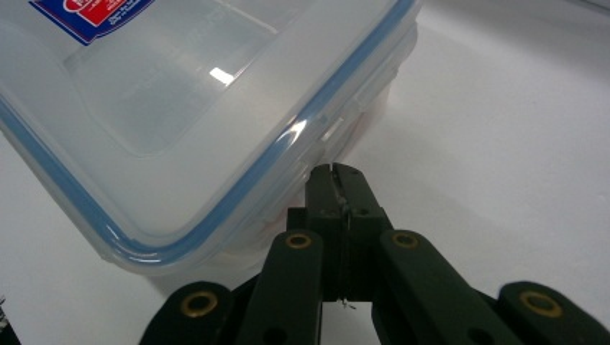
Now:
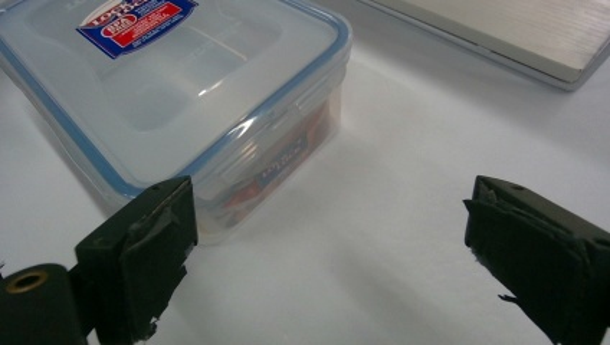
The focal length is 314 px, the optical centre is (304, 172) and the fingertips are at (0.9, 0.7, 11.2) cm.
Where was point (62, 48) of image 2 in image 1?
[14, 31]
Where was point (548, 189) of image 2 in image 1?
out of view
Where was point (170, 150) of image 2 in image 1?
[186, 179]
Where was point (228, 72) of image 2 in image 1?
[252, 54]
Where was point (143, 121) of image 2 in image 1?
[142, 136]
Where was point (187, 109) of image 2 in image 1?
[202, 115]
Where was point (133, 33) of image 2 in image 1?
[107, 4]
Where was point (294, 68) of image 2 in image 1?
[344, 42]
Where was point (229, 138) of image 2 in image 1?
[272, 157]
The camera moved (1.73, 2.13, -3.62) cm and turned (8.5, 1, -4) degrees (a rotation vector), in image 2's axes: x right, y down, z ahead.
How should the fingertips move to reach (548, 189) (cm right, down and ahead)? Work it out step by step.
Same point in image 1: out of view, so can't triangulate
Estimated depth ≈ 16.5 cm
Right of the camera ≈ 13.0 cm
Down from the camera ≈ 0.9 cm
Offset = (right, down, depth) - fingertips = (13.0, 0.9, 16.5) - (0.9, 0.7, 11.2) = (12.1, 0.2, 5.3) cm
If I closed now, would that point be between the fingertips? no
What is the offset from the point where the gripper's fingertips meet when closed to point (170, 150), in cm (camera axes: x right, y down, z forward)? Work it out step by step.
Same point in image 1: (186, 179)
Lens distortion: small
Without the rotation = (186, 179) rotated by (-8.5, -1, 4) degrees = (176, 218)
Parallax in y = 218 - 150 = 68 px
Pixels from centre = 218 - 172 = 46 px
Depth = (focal length × move down - pixels from centre × move ahead) / parallax = (314 × 2.13 - 46 × (-3.62)) / 68 = (668.82 - (-166.52)) / 68 = 835.34 / 68 = 12.3 cm
Right of the camera = (x - centre x) × depth / focal length = (170 - 304) × 12.3 / 314 = -5.2 cm
Down from the camera = (y - centre y) × depth / focal length = (150 - 172) × 12.3 / 314 = -0.9 cm
Offset = (right, down, depth) - fingertips = (-5.2, -0.9, 12.3) - (0.9, 0.7, 11.2) = (-6.1, -1.6, 1.1) cm
If I closed now, would that point be between the fingertips? no
